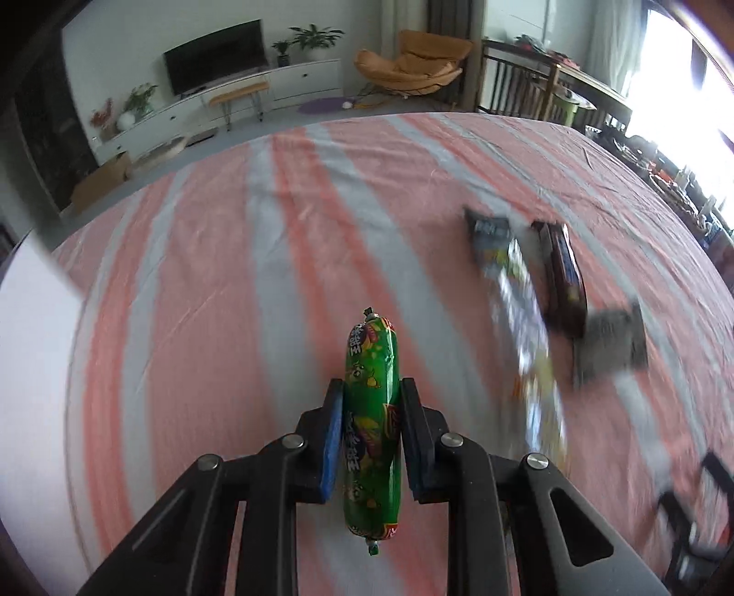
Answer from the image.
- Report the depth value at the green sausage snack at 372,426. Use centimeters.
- About 9.8 cm.
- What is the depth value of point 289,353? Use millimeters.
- About 154 mm.
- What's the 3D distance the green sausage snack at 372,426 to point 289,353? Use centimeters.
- About 7.5 cm.
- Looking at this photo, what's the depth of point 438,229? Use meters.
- About 0.209 m.
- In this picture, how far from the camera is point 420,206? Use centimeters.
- About 22.5 cm.
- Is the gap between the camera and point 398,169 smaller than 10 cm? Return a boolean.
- False
